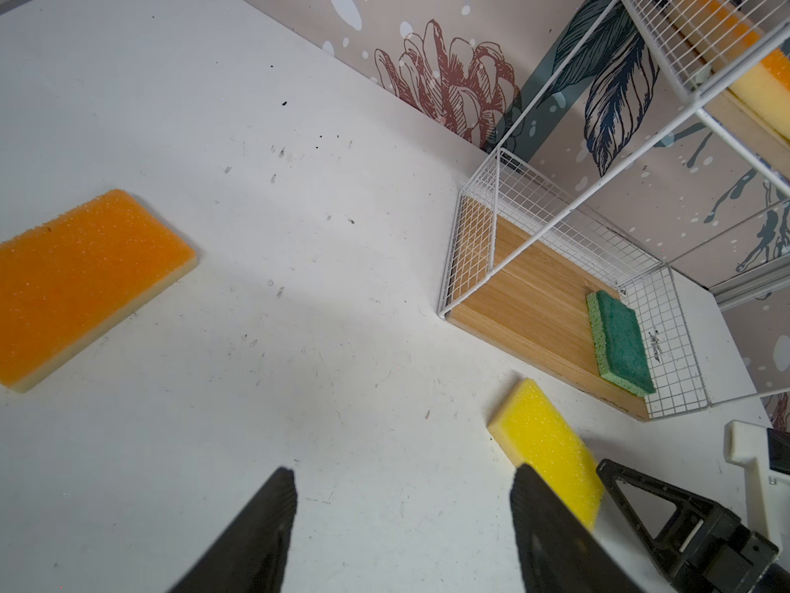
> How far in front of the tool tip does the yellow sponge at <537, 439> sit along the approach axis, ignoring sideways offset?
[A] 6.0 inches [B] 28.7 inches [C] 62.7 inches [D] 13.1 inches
[A]
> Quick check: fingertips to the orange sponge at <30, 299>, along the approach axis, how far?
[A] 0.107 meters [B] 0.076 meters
[A]
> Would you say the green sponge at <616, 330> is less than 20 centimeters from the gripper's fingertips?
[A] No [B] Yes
[A]
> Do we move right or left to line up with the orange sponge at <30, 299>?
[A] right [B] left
[B]
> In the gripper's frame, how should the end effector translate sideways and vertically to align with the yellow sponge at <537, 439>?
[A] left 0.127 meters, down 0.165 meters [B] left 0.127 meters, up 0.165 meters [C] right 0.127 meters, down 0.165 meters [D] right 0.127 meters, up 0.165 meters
[C]
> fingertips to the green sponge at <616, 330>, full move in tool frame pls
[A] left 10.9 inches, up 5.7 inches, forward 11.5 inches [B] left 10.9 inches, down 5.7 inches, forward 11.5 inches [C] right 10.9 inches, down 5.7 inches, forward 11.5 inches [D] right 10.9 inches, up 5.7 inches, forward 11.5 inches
[C]
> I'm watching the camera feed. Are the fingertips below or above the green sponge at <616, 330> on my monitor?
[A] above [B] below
[B]
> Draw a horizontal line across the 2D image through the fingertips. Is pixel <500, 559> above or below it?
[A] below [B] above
[A]
